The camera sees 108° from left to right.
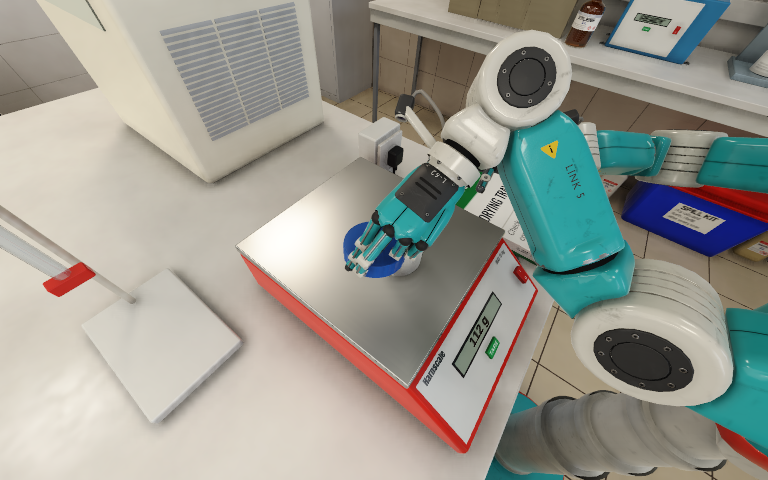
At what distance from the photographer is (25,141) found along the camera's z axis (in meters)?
0.748

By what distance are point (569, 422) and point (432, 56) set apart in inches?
103.56

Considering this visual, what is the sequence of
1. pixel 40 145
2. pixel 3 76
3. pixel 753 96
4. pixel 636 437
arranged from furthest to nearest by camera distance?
pixel 3 76 → pixel 753 96 → pixel 40 145 → pixel 636 437

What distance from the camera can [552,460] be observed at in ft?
2.072

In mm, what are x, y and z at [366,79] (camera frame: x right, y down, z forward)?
(-176, -1611, 2790)

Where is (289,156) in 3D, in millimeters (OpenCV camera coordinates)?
(-261, -230, 766)

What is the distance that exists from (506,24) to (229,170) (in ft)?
5.513

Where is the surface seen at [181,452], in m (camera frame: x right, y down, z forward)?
(-0.266, 0.279, 0.365)

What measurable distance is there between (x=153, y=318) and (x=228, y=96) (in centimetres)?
46.8

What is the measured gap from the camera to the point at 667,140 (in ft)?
1.289

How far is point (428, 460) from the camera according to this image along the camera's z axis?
373 mm

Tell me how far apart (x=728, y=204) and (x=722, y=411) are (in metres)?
2.110

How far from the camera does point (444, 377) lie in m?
0.356

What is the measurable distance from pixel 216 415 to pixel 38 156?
2.822ft

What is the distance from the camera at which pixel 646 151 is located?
391mm

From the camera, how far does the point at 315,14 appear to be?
2.209 meters

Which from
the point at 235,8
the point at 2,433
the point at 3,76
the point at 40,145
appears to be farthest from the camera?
the point at 3,76

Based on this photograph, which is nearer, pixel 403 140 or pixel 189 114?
pixel 189 114

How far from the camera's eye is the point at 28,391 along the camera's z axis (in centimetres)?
39.8

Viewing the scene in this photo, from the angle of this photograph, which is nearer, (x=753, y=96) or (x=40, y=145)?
(x=40, y=145)

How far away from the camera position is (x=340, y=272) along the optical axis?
15.81 inches

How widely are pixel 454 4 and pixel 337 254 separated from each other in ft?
6.207
